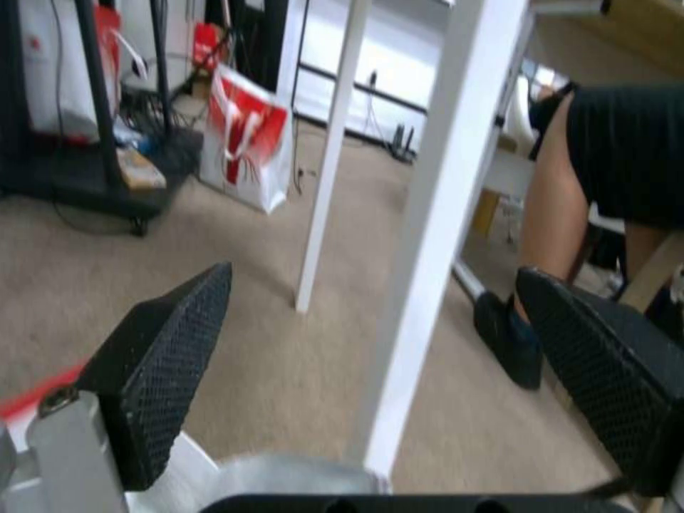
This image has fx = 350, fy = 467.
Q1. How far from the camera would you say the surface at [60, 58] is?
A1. 900 millimetres

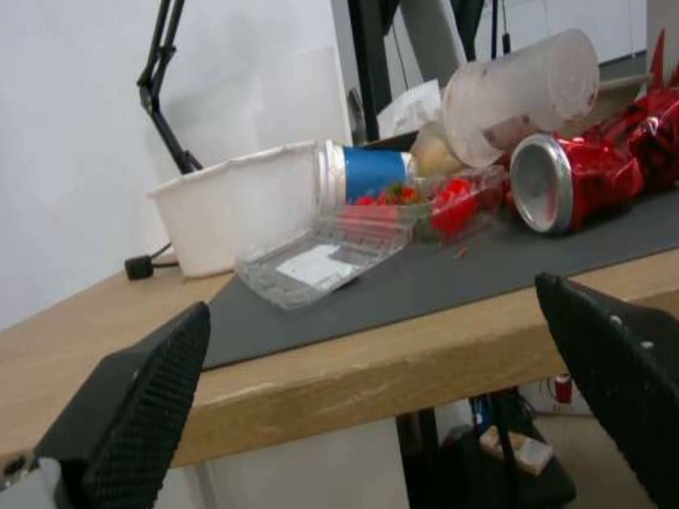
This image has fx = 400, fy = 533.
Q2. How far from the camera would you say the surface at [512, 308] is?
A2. 186 millimetres

